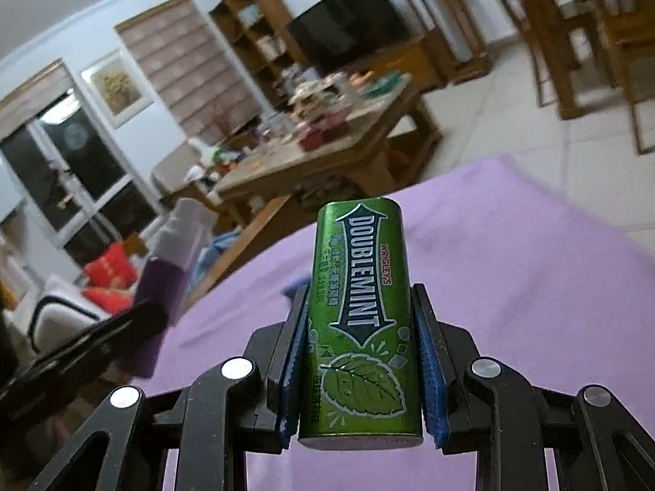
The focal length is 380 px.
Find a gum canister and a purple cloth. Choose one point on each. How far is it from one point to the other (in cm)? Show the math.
Gum canister: at (361, 376), depth: about 8.5 cm
Purple cloth: at (553, 294), depth: about 21.5 cm
Offset across the image: about 12.7 cm
Depth offset = 21.5 - 8.5 = 13.0 cm
Distance = sqrt(offset across the image^2 + depth offset^2) = sqrt(12.7^2 + 13.0^2) = 18.2 cm
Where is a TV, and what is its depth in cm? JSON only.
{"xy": [354, 20], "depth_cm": 319.9}
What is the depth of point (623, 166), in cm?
119.8
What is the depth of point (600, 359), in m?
0.162
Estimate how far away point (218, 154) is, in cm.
331.7
